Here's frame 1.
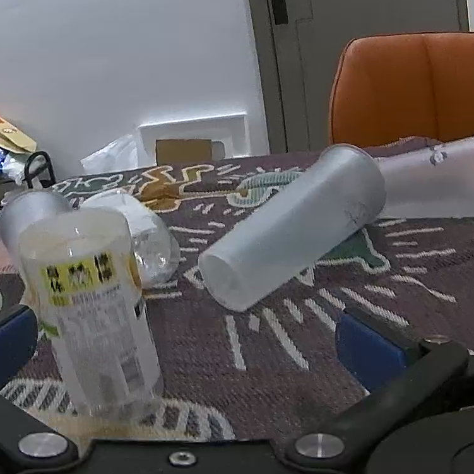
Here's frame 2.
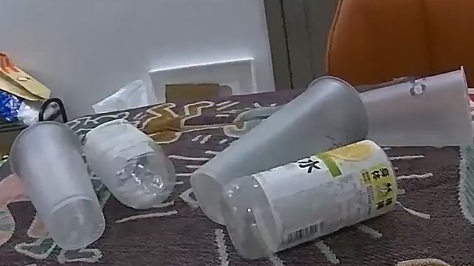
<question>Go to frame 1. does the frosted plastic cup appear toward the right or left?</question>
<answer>right</answer>
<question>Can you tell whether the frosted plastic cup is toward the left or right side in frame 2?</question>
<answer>left</answer>
